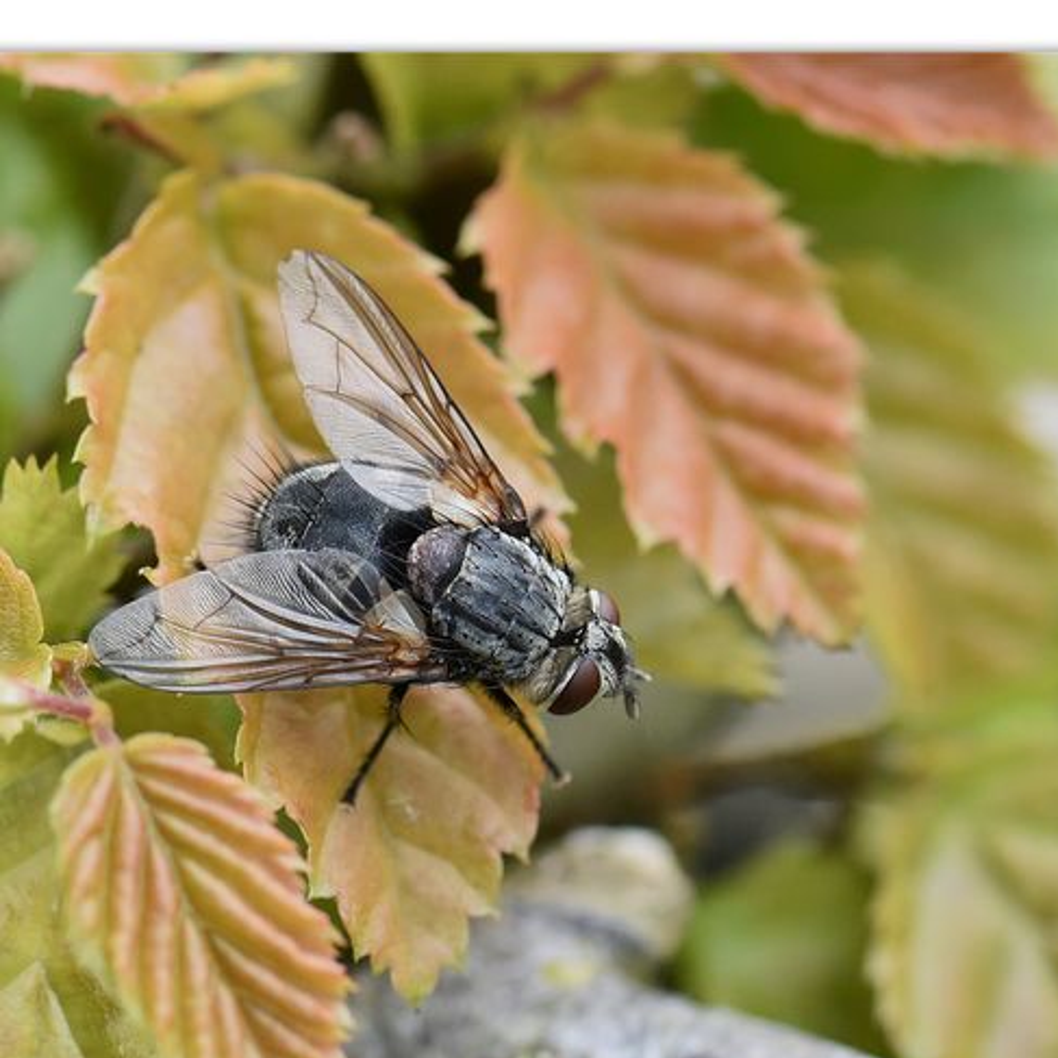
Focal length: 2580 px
Measured from the camera, the green leaf @ (x=954, y=509) is 8.7 cm away.
The distance from the camera to the yellow leaf @ (x=689, y=355) is 7.8 cm.
From the lens, the fly @ (x=381, y=550) is about 7.0 cm away.
Looking through the camera, the surface at (x=194, y=300) is about 7.3 cm away.
Along the camera's viewing axis, the surface at (x=561, y=1022) is 7.9 cm out.
The camera is separated from the surface at (x=794, y=998) by 8.3 cm.
The estimated depth of the surface at (x=122, y=889) from the camera is 6.4 cm.
